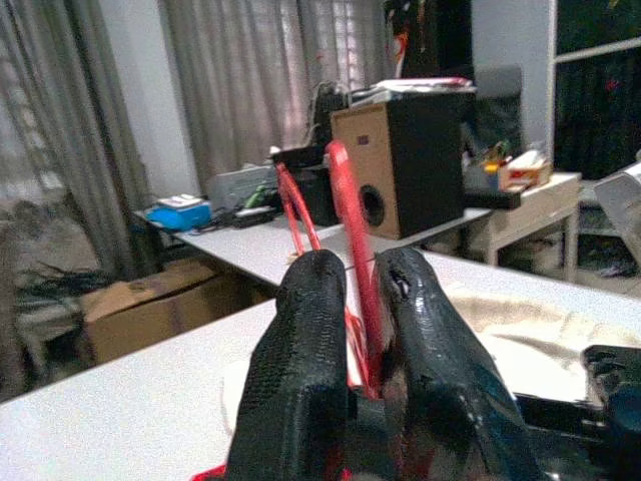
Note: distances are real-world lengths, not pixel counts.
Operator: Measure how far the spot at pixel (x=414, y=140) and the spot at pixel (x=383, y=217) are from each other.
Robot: About 19.2 cm apart.
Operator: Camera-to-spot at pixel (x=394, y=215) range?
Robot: Approximately 93.7 cm.
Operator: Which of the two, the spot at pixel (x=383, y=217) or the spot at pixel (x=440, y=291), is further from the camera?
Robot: The spot at pixel (x=383, y=217) lies farther out.
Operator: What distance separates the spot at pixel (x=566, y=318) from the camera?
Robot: The depth is 47.9 cm.
